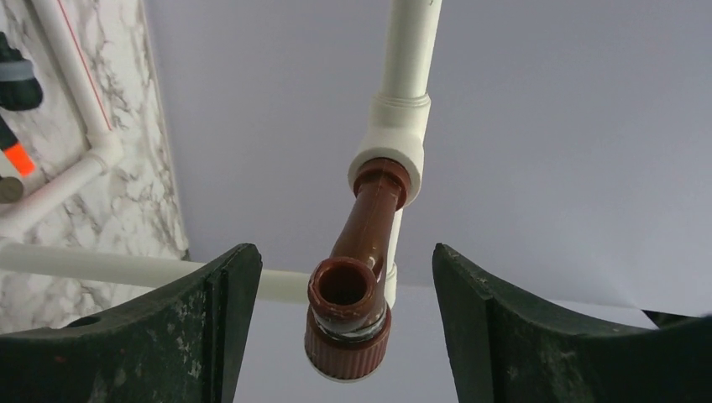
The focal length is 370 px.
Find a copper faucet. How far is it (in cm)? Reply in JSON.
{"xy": [349, 311], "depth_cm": 10.5}
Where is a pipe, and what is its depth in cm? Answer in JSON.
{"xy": [63, 262], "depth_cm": 30.9}
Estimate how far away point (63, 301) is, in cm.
44.7
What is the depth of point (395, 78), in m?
0.183
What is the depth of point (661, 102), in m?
0.532
